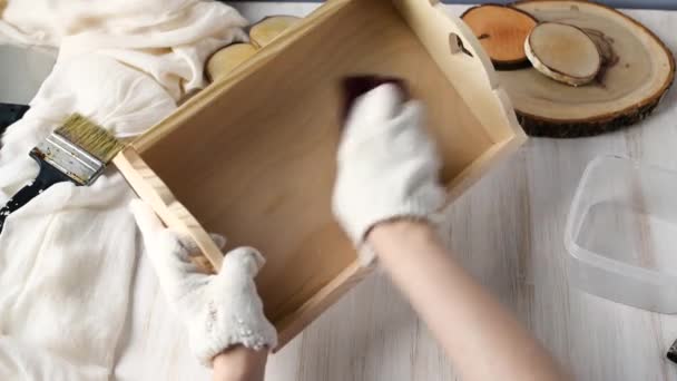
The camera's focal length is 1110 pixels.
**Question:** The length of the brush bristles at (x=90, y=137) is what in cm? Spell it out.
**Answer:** seven centimetres

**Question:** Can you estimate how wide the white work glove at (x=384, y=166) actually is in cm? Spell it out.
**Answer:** nine centimetres

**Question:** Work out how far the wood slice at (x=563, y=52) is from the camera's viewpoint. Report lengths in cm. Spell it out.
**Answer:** one hundred twenty centimetres

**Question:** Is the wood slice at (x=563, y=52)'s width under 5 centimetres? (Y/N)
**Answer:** N

